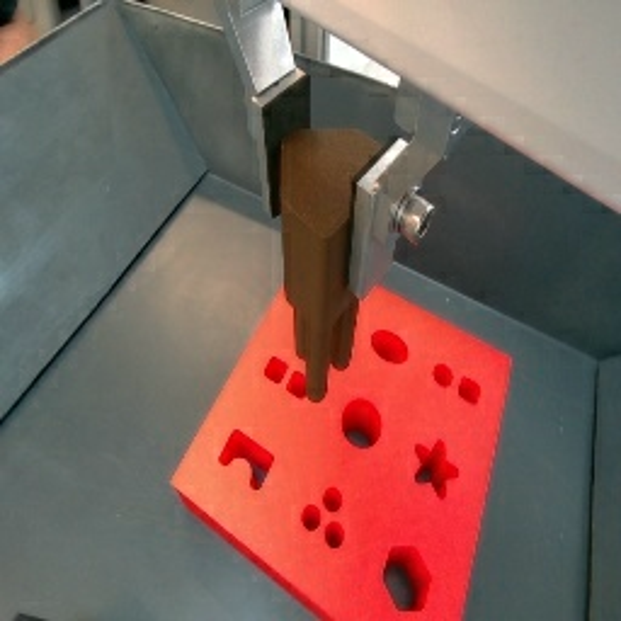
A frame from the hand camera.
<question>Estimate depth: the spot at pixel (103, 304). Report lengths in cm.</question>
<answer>45.6 centimetres</answer>
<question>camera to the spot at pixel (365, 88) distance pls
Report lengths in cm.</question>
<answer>41.0 centimetres</answer>
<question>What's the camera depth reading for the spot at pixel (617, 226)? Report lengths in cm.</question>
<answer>35.3 centimetres</answer>
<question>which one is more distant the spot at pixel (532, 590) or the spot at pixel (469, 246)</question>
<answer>the spot at pixel (469, 246)</answer>
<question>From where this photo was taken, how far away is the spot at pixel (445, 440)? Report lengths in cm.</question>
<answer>32.5 centimetres</answer>
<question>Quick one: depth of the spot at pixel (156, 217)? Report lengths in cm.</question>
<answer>51.0 centimetres</answer>
